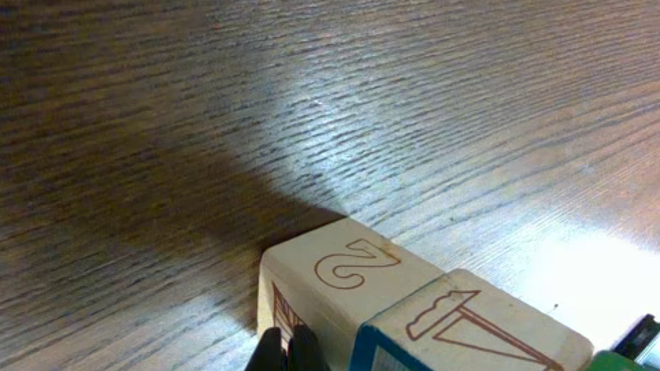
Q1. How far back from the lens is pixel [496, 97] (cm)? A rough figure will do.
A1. 15

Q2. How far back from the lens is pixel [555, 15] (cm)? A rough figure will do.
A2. 15

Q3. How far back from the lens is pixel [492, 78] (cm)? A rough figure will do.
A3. 14

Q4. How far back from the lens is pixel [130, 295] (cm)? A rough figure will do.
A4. 9

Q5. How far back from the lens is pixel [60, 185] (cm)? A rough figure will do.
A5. 7

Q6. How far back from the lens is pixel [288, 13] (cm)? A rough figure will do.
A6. 9

